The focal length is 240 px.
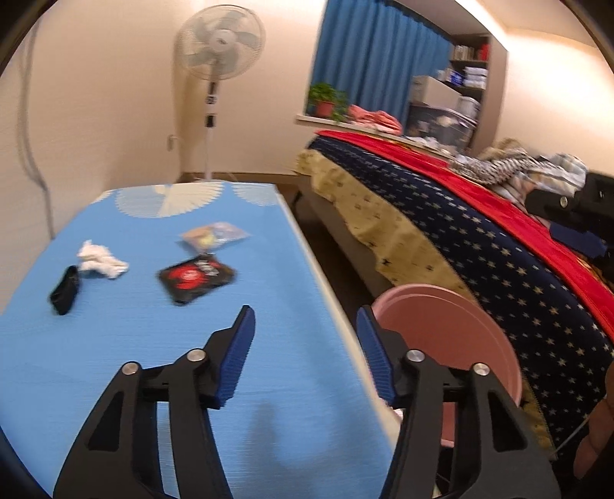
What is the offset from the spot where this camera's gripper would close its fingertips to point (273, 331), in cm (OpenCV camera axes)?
(-3.4, 4.6, 9.4)

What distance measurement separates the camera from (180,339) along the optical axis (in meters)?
0.193

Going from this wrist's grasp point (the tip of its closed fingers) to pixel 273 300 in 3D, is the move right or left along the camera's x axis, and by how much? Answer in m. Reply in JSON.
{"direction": "left", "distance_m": 0.038}

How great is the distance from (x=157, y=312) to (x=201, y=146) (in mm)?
1411

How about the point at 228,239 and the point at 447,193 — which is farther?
the point at 447,193

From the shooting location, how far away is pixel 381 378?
0.075m

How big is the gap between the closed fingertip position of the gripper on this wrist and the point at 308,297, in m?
0.133

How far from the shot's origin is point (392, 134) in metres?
1.610

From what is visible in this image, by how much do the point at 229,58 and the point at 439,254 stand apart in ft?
4.076

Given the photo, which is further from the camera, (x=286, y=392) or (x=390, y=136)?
(x=390, y=136)

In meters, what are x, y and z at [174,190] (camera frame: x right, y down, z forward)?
(-0.303, -0.138, 0.465)

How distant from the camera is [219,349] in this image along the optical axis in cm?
7.7

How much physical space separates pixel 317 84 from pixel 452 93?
155.1 cm

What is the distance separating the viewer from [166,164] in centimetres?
101.7

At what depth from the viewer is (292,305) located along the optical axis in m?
0.255

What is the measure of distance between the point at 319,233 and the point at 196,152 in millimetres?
960

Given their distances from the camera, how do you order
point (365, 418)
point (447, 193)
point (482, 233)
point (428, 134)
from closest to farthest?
point (365, 418)
point (482, 233)
point (447, 193)
point (428, 134)

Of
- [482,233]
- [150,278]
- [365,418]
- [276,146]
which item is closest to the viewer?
[365,418]

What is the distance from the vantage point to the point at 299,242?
0.352 meters

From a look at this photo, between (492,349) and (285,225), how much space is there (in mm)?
403

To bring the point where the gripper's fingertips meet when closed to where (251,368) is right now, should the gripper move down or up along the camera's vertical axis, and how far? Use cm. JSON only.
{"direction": "down", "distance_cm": 6.8}

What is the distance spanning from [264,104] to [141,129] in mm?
883

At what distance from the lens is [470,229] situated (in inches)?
12.91

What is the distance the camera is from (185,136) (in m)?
1.224

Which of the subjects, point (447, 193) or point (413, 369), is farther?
point (447, 193)

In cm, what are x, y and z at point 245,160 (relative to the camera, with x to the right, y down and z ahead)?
(-41.2, -59.9, 145.5)

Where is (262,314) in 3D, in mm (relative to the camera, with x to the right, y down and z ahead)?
(-48, 68, 241)
